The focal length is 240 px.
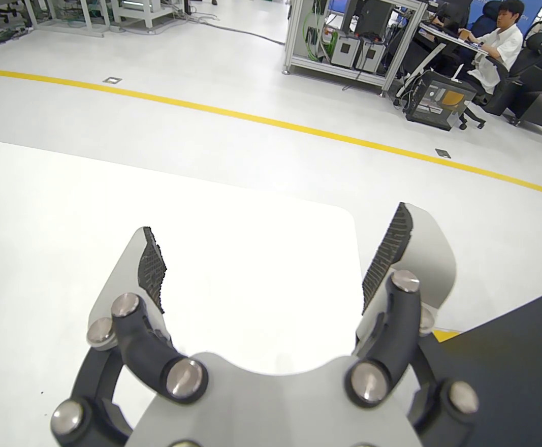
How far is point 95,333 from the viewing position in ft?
0.253

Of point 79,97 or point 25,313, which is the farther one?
point 79,97

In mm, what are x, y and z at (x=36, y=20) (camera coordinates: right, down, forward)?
(-3002, -2578, 2798)

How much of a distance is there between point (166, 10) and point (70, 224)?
405.2cm

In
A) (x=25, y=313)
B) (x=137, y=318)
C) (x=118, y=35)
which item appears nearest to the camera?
(x=137, y=318)

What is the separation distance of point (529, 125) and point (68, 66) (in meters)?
5.510

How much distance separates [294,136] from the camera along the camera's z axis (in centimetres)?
182.5

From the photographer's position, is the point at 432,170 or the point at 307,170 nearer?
the point at 307,170

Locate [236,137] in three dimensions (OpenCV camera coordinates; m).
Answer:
(-0.263, -0.601, 1.720)

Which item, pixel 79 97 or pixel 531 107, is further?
pixel 531 107

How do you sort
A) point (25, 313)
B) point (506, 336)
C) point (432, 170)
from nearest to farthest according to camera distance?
point (25, 313)
point (506, 336)
point (432, 170)

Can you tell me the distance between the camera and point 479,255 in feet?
4.389

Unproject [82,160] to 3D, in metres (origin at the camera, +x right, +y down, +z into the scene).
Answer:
(-0.356, -0.117, 0.455)

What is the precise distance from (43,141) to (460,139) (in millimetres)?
3387

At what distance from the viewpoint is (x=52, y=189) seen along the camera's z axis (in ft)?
1.333

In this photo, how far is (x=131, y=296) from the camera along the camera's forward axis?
0.265ft

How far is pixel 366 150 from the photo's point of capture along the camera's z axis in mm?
1855

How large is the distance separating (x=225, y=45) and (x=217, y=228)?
344.2 cm

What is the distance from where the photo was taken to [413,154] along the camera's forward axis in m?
1.924

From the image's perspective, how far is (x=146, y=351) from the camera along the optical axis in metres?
0.068

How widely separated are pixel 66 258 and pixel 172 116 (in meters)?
1.736

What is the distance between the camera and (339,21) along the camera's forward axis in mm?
2672

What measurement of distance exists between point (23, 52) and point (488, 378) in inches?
162.63
